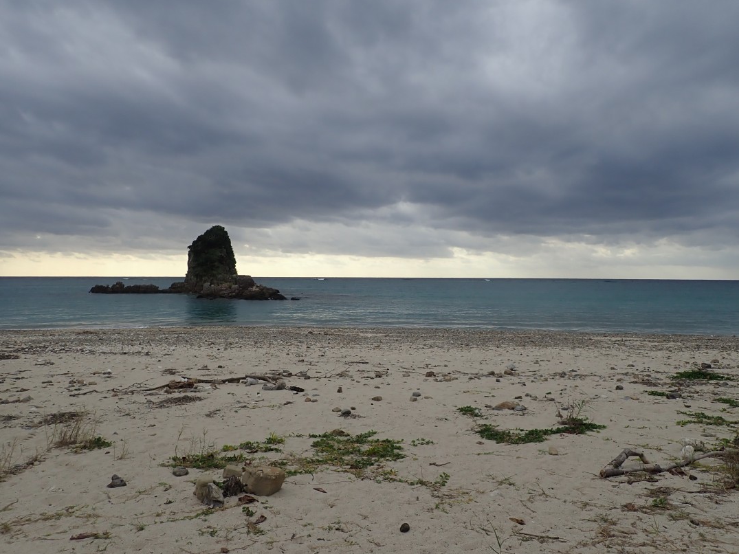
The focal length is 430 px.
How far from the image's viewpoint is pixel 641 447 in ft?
23.7

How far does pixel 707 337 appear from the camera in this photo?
3015 cm

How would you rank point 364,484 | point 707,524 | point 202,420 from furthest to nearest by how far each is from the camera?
point 202,420 > point 364,484 > point 707,524

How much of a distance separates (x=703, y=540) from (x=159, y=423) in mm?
8825

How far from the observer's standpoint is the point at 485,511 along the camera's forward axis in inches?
206

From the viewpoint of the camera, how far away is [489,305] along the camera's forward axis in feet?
228

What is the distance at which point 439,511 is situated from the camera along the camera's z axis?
525cm

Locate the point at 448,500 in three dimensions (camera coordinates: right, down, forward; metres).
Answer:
(1.01, 2.86, 5.52)

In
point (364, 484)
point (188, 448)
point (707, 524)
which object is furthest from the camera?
point (188, 448)

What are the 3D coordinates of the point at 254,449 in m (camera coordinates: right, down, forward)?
(-1.94, 2.92, 7.31)

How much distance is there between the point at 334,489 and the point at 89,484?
338cm

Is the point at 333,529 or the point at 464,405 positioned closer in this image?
the point at 333,529

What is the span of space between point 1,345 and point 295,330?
57.1ft

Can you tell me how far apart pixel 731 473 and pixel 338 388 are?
836 cm

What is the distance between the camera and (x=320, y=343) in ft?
79.7

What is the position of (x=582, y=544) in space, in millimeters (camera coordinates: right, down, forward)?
(2197, 2767, 4471)

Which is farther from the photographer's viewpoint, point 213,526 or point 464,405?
point 464,405

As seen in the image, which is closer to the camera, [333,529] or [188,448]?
[333,529]

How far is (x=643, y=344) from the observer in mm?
25168

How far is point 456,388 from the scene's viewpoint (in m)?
12.3

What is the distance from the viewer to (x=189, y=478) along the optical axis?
6119 millimetres

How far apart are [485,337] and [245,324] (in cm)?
2287

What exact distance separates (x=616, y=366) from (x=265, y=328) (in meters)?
26.3
